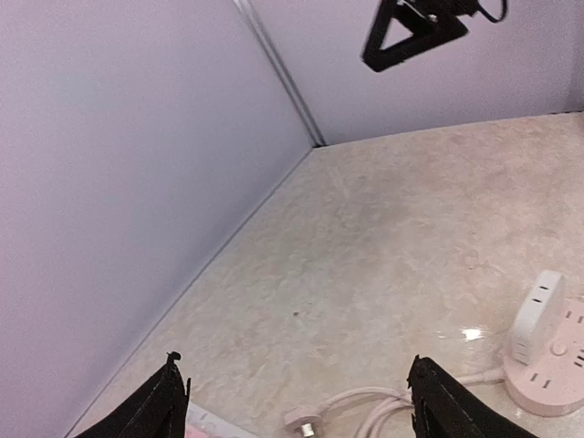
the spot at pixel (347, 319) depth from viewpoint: 36.4 centimetres
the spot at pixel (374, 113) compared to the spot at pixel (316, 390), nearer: The spot at pixel (316, 390)
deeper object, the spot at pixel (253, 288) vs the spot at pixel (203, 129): The spot at pixel (203, 129)
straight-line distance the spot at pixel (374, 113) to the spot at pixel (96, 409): 90.1 centimetres
